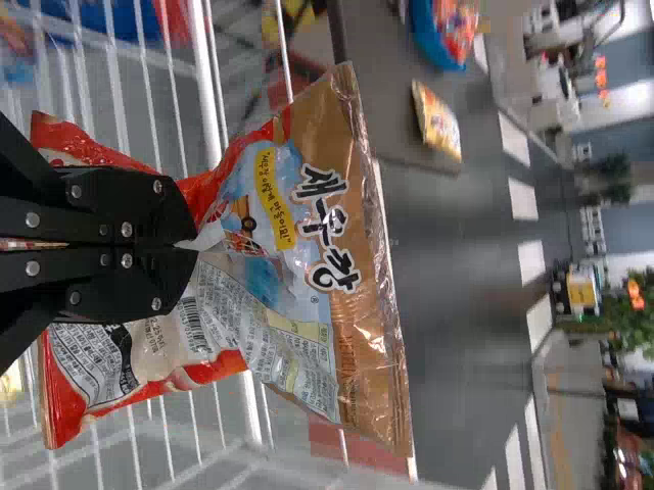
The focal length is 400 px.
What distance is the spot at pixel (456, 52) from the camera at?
128.7 centimetres from the camera.
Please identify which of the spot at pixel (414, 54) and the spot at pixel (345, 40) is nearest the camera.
The spot at pixel (345, 40) is closest.
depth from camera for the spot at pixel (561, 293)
I'd estimate 597.6 centimetres.
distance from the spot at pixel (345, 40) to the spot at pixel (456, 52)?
Somewhere around 53.9 centimetres.
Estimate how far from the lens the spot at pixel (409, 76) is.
The depth is 116.3 centimetres.
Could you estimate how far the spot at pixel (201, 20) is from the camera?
Estimated at 35.6 centimetres.
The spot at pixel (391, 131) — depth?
It's about 104.7 centimetres away.
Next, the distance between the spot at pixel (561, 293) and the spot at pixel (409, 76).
roughly 591.9 centimetres
